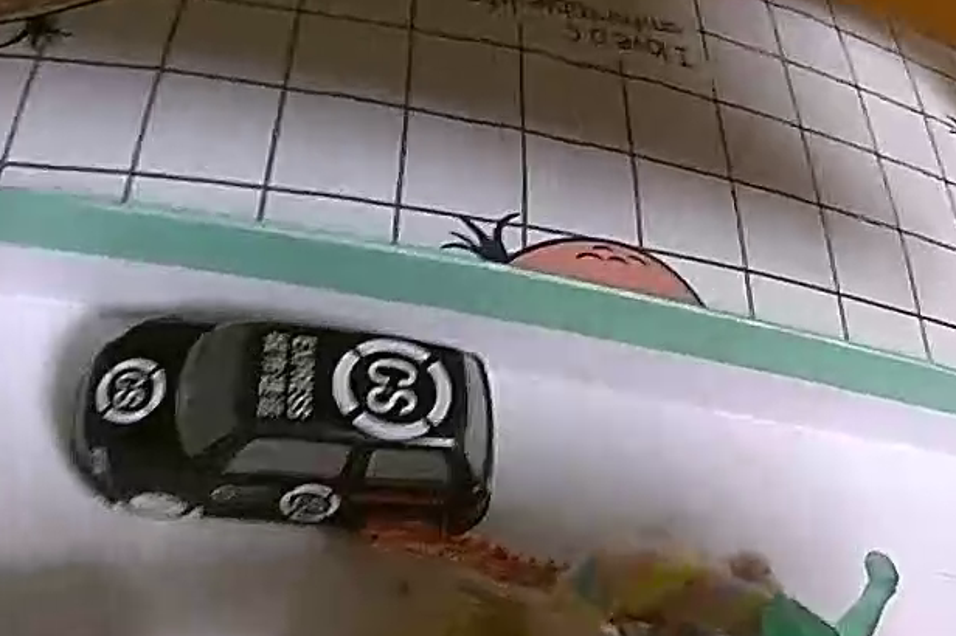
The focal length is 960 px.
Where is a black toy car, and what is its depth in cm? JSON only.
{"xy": [304, 425], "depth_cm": 15.3}
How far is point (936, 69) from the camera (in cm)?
29.5
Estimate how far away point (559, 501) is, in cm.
19.0
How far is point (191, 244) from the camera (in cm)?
17.1
